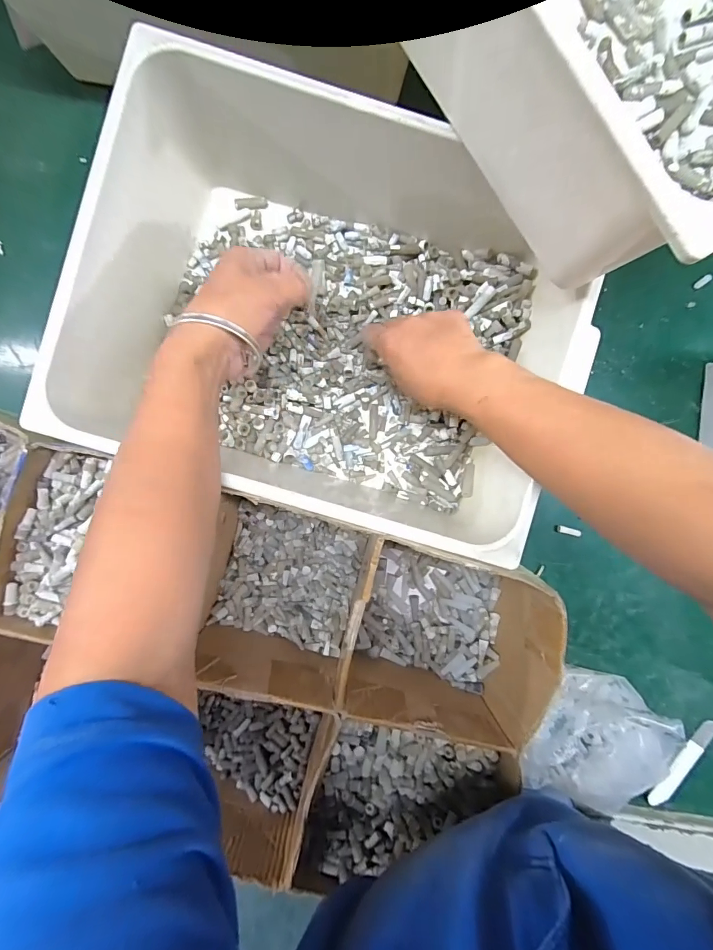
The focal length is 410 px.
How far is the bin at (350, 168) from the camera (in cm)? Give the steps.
Edge pixels: (76, 215), (592, 369)
Actual size ≈ 44.4 cm
Size in the image = sqrt((592 - 76)^2 + (369 - 215)^2) = 538 px
Depth = focal length * actual size / size in the image = 410 * 44.4 / 538 = 33.8 cm
